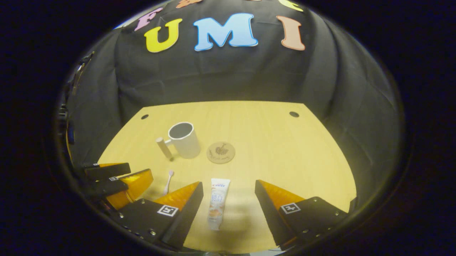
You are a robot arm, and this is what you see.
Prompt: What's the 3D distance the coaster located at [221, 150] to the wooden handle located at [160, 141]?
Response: 197 mm.

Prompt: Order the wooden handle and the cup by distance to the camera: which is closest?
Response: The wooden handle.

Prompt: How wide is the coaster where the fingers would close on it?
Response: 94 mm.

